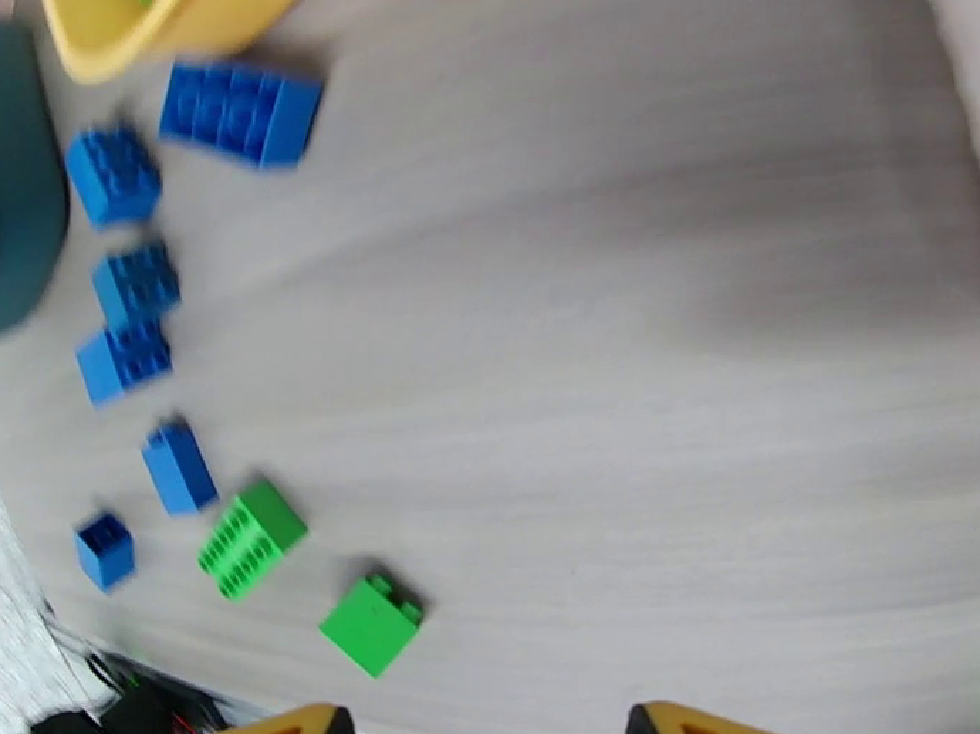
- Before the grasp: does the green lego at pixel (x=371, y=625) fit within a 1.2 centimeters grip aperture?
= No.
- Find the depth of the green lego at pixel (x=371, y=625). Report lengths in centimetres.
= 22
